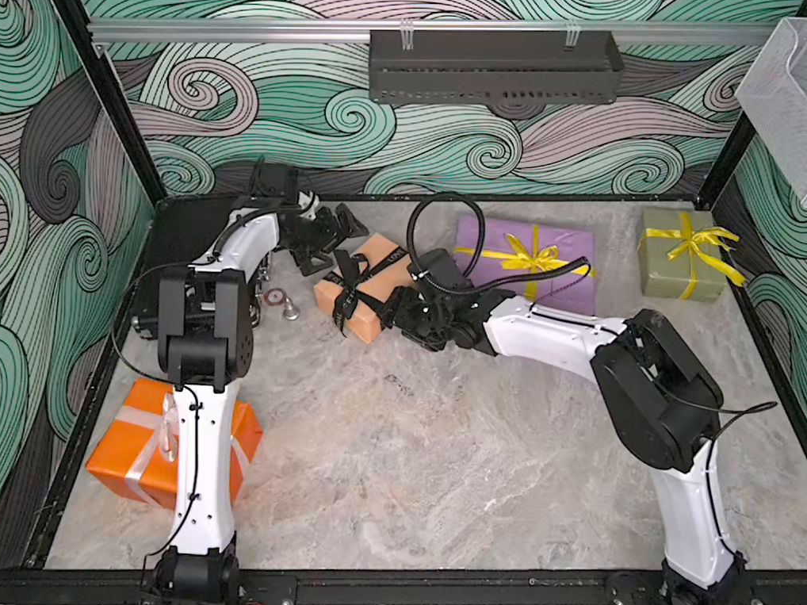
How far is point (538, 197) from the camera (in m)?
1.278
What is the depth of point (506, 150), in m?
1.207
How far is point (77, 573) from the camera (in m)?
0.791
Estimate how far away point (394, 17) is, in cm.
97.5
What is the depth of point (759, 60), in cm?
95.8
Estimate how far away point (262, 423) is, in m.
0.924
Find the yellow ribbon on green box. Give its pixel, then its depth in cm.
(697, 244), 106.2 cm
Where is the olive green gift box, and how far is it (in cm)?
(681, 252), 105.4 cm
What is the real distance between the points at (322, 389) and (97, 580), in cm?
39.4
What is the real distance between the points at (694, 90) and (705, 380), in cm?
72.6
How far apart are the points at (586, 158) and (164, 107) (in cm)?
85.5
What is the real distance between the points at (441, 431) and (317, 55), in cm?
68.1
